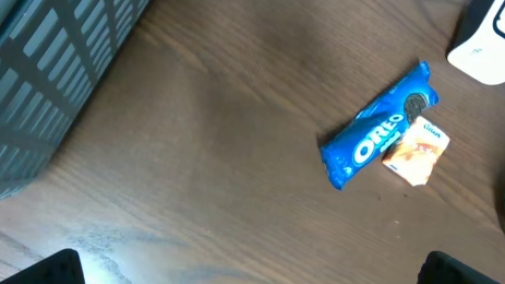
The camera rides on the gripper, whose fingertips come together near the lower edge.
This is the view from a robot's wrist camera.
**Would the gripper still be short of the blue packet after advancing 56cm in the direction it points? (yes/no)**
No

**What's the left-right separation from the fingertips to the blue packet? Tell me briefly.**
Around 15.1cm to the right.

